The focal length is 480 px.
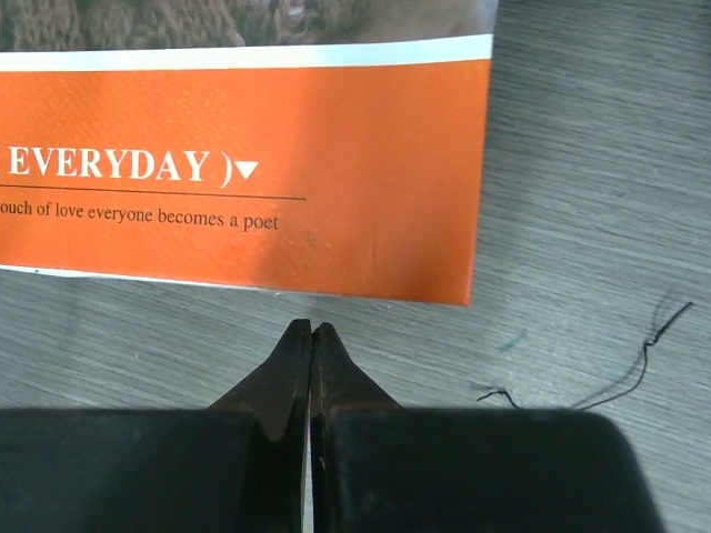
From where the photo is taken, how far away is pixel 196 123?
0.112 metres

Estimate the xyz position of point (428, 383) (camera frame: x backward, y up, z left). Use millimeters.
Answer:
(-207, -50, -31)

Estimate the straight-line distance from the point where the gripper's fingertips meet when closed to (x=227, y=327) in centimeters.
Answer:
7.9

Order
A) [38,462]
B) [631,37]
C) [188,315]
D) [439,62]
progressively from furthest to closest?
1. [188,315]
2. [631,37]
3. [439,62]
4. [38,462]

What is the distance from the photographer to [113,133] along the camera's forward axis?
0.114 metres

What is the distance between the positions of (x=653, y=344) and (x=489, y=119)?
10.9 cm

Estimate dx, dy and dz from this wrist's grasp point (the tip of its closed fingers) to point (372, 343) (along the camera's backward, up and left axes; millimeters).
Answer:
(-59, -13, -21)

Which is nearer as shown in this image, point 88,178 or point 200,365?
point 88,178

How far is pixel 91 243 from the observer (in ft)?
0.384

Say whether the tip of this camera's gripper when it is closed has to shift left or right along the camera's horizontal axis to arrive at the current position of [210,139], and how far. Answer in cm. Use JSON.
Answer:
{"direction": "left", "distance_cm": 2.0}

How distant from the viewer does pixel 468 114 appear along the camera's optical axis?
0.105 metres

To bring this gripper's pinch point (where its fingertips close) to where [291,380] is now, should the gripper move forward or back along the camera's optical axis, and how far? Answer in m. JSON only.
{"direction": "back", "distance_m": 0.054}

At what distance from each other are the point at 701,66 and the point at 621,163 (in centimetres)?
4.2

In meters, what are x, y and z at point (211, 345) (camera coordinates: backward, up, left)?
(-0.215, -0.036, 0.066)

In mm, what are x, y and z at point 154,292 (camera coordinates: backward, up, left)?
(-216, -12, 93)

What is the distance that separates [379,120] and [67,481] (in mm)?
94

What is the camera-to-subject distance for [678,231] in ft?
0.627

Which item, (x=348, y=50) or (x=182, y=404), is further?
(x=182, y=404)

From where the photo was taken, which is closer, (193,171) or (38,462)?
(38,462)

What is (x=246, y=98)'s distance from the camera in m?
0.110

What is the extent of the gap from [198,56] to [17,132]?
52 mm

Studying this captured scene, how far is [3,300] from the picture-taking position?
8.83 inches

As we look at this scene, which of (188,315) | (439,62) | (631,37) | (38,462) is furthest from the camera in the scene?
(188,315)

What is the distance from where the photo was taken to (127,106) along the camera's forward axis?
11.3 centimetres

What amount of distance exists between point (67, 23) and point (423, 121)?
0.298ft

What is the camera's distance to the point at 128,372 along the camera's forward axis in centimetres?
22.1

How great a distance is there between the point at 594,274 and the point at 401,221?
12.1cm
